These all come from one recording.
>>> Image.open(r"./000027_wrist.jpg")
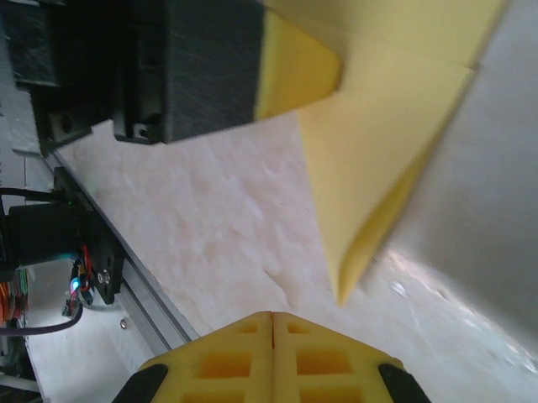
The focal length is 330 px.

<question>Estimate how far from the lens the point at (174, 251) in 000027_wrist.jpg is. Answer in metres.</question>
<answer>0.241</answer>
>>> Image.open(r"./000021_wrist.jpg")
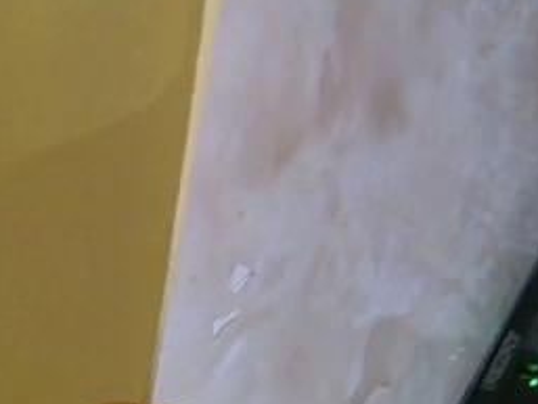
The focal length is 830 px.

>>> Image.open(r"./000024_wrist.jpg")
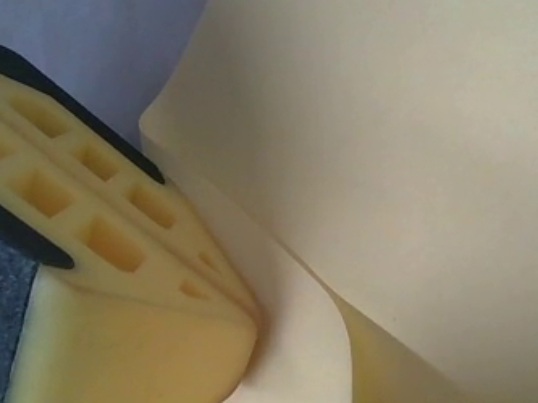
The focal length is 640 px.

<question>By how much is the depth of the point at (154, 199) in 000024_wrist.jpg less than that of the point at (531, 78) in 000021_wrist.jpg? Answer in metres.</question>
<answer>0.273</answer>
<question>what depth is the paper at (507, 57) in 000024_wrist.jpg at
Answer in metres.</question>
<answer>0.087</answer>
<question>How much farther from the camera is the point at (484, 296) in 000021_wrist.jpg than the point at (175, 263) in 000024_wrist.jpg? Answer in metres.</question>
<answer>0.272</answer>
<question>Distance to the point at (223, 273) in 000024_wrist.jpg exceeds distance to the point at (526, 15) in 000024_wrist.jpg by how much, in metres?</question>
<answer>0.023</answer>
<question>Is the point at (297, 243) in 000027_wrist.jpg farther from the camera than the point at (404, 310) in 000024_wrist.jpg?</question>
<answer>Yes</answer>
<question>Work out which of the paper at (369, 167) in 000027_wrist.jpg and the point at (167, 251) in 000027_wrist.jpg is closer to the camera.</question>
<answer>paper at (369, 167) in 000027_wrist.jpg</answer>
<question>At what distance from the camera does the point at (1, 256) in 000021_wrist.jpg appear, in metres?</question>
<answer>0.117</answer>
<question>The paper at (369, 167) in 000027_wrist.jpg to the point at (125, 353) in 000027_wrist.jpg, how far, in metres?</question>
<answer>0.319</answer>
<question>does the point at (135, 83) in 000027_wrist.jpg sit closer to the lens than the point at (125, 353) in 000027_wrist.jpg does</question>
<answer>Yes</answer>
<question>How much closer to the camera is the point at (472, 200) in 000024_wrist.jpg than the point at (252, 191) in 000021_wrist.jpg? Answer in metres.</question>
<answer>0.095</answer>
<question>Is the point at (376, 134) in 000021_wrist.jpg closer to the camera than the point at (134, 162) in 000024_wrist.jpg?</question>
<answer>No</answer>
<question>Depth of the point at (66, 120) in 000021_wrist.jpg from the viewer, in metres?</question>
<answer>0.125</answer>
